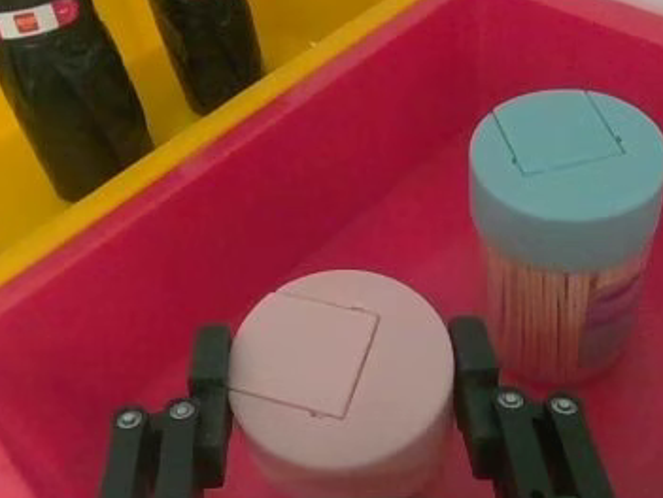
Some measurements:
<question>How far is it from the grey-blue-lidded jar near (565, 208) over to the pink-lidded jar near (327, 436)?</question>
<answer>The distance of the grey-blue-lidded jar near (565, 208) from the pink-lidded jar near (327, 436) is about 76 mm.</answer>
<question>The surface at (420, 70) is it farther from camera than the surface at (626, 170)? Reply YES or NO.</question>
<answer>YES</answer>
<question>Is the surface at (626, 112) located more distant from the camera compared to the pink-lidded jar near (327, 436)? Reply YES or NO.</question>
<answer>YES</answer>
